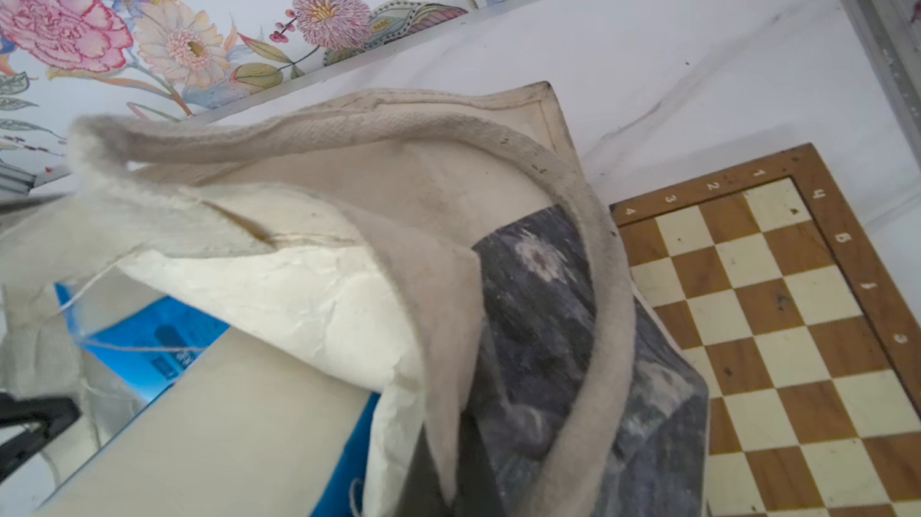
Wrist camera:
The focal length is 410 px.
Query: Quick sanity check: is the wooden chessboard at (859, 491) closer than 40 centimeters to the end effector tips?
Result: yes
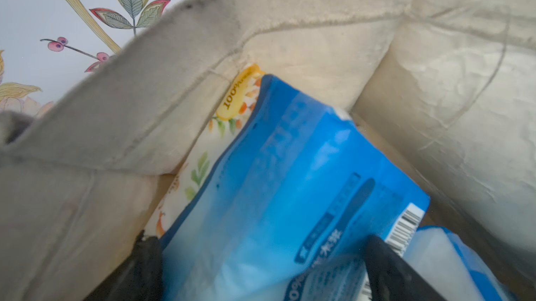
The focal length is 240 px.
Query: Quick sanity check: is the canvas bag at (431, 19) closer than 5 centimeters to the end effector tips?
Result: no
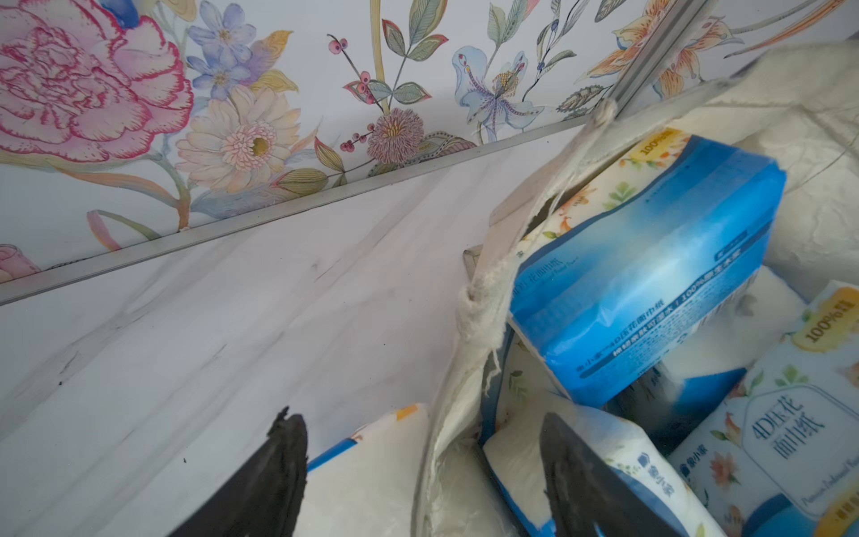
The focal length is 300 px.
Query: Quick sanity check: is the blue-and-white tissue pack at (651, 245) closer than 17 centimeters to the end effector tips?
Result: yes
